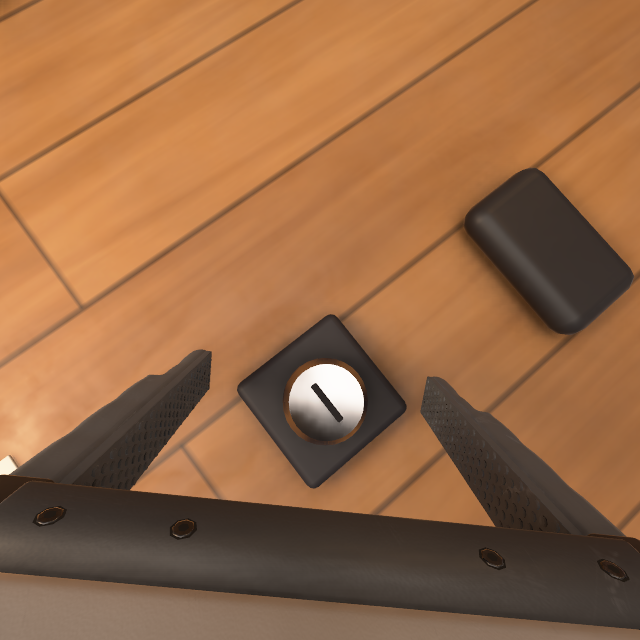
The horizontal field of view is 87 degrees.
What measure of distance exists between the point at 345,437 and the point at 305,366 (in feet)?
0.16

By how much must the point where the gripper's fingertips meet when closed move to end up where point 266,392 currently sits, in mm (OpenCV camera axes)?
(-34, 10, 19)

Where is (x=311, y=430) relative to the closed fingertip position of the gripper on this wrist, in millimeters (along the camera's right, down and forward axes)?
(-4, 26, -10)

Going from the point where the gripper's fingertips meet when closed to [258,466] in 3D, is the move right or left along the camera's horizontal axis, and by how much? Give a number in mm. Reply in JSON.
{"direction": "left", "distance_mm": 41}

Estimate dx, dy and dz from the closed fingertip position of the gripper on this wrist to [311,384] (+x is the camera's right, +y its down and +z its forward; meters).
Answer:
(-0.004, 0.000, -0.006)

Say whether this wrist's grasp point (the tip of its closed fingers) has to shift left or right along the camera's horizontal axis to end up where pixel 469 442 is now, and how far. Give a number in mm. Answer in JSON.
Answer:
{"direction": "right", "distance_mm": 65}

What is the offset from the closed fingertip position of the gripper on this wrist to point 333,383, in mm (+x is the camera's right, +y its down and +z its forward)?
(9, 0, -5)

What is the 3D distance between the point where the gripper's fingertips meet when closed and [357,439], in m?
0.05

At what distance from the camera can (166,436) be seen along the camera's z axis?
0.14 metres

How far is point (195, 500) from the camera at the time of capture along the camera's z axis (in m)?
0.07

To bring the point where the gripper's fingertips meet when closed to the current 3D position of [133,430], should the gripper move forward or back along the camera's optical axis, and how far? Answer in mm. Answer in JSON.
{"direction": "back", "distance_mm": 91}

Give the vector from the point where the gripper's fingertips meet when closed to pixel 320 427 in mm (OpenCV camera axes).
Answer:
(1, 24, -9)

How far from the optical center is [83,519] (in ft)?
0.20

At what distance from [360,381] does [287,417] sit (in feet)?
0.16

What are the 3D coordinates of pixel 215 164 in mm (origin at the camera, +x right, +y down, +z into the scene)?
(-82, -122, 266)

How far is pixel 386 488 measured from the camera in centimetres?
23.6

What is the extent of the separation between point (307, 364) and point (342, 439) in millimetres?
48

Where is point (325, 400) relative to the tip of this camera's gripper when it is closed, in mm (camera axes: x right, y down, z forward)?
(4, 8, -12)

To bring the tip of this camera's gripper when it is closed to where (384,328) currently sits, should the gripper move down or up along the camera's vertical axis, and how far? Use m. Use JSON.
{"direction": "up", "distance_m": 0.031}

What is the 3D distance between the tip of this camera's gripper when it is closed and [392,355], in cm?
7.2
